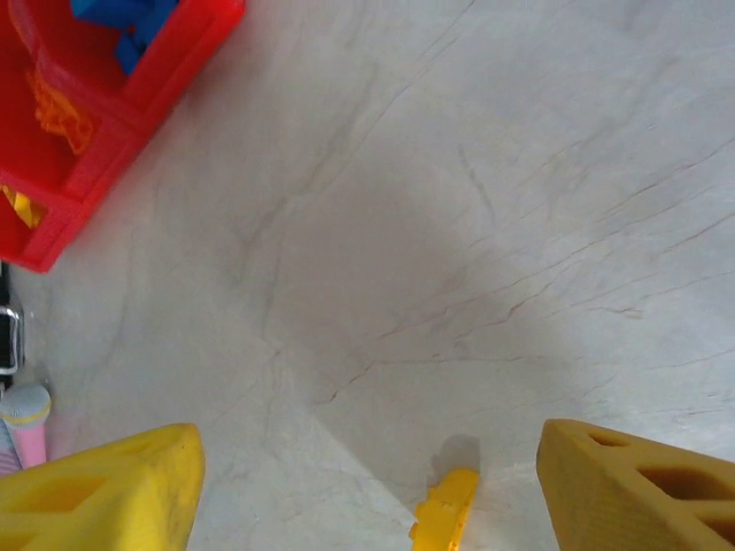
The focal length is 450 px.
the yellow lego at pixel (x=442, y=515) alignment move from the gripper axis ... Right: 4 cm, down: 15 cm.
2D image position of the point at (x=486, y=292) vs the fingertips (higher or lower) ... Higher.
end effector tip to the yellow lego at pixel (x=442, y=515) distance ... 18 cm.
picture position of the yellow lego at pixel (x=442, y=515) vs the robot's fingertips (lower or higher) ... Lower.
